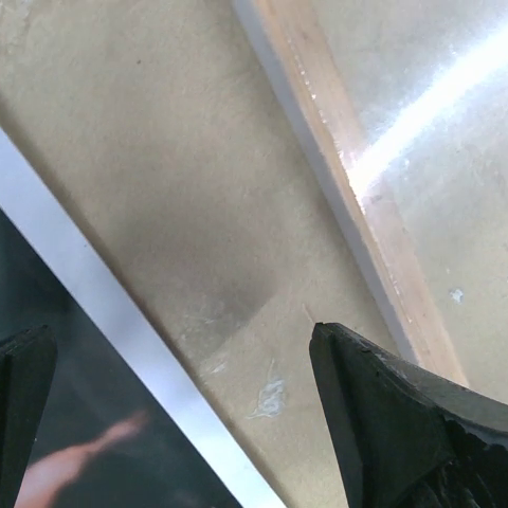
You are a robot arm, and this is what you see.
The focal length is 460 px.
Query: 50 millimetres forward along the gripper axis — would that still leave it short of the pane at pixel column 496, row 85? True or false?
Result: True.
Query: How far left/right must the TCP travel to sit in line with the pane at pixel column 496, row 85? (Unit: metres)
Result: right 0.107
